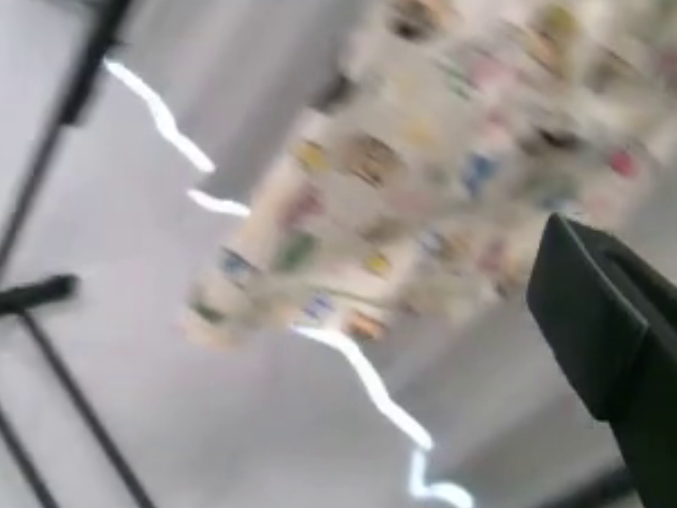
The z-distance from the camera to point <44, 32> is 6 feet.
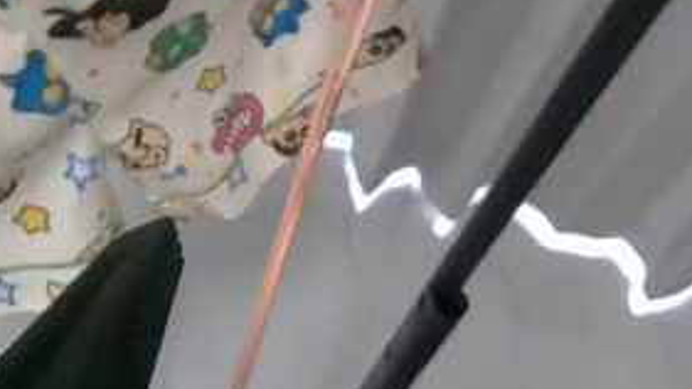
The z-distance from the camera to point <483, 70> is 4 feet.
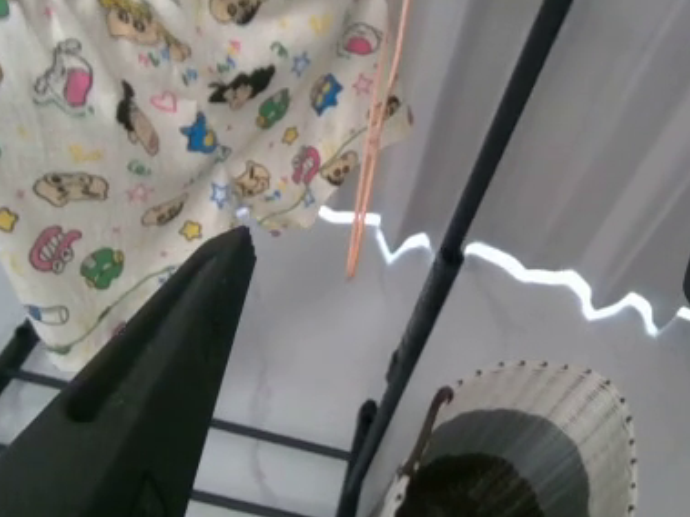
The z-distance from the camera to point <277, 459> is 4 feet.
